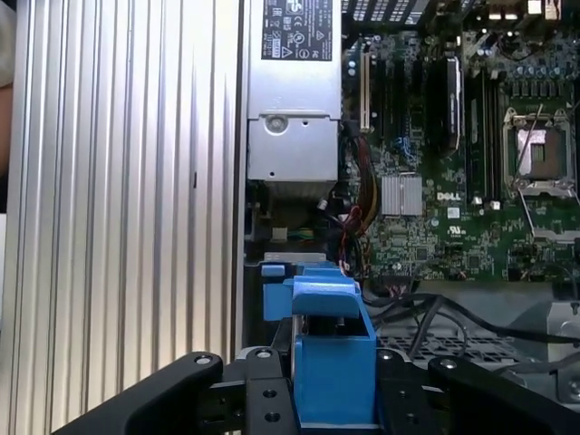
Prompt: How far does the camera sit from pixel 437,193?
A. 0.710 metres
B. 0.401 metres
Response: B

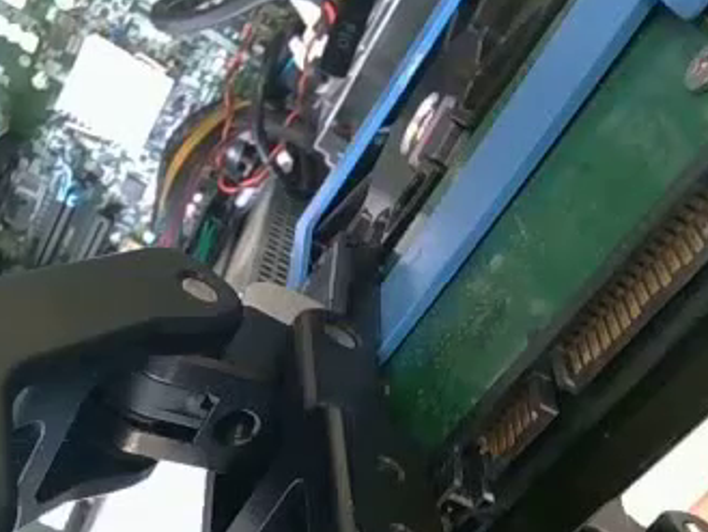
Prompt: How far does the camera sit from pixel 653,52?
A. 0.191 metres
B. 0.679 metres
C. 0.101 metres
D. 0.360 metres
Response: C

